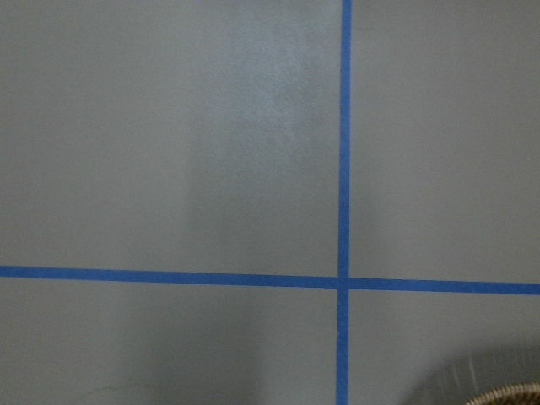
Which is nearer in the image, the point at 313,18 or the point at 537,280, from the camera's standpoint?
the point at 537,280

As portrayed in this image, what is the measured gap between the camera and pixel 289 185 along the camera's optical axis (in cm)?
36.2

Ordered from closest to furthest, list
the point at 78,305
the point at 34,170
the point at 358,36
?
the point at 78,305, the point at 34,170, the point at 358,36

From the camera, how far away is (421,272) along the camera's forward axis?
345 millimetres

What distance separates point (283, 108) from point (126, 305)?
231 mm

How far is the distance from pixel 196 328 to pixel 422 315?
19.5 centimetres

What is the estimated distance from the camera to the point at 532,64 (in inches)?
15.39

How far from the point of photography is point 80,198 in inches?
14.12

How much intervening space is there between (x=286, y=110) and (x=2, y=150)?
273 millimetres

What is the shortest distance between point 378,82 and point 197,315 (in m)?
0.28

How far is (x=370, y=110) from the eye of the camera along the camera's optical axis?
379mm

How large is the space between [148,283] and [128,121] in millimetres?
157

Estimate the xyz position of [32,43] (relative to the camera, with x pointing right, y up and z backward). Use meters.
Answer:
(-0.242, 0.161, -0.395)

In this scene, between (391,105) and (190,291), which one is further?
(391,105)

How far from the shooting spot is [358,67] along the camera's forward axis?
0.39m

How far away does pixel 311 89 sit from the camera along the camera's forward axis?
38.4 centimetres

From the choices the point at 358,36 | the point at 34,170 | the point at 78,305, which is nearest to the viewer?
the point at 78,305

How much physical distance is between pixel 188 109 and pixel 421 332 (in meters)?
0.29

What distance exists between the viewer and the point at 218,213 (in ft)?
1.17

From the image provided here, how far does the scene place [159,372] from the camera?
326 millimetres

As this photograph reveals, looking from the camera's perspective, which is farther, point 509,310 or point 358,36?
point 358,36

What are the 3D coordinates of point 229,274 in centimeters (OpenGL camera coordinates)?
(-3.6, -6.5, -34.4)

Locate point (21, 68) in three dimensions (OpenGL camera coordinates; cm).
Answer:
(-24.9, 13.3, -38.8)
